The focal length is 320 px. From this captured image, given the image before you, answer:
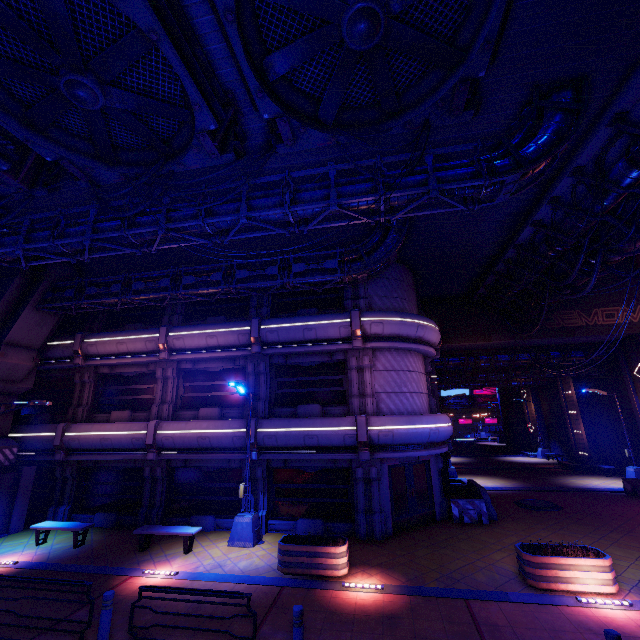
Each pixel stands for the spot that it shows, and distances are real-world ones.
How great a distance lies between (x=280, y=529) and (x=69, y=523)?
8.73 m

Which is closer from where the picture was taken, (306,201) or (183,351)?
(306,201)

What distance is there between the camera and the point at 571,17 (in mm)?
6797

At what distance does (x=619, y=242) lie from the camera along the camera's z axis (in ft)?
36.5

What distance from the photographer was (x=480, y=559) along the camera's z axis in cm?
1073

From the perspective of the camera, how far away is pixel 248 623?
770 centimetres

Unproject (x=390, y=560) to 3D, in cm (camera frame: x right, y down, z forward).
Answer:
(239, 814, 1083)

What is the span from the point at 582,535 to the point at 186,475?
55.7 feet

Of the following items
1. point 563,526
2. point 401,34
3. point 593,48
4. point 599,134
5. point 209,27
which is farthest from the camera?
point 563,526

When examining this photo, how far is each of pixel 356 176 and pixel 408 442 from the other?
10.5 m

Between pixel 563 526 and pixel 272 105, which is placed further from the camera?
pixel 563 526

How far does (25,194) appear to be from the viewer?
388 inches

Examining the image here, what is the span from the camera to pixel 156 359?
53.7 ft

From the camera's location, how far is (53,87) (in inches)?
274

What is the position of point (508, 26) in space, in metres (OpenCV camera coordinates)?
(4.08, -6.36, 6.93)

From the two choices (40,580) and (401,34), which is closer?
(401,34)

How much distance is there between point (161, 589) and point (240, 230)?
12176 mm

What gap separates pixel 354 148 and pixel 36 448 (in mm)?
20317

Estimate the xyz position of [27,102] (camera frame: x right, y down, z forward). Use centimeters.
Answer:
(-702, -522, 768)

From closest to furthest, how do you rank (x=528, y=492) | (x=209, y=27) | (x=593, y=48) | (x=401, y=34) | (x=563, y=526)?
(x=401, y=34) < (x=209, y=27) < (x=593, y=48) < (x=563, y=526) < (x=528, y=492)

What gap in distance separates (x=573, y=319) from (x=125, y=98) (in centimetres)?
2564

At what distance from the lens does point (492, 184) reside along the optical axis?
799 centimetres

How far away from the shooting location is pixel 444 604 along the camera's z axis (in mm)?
8258
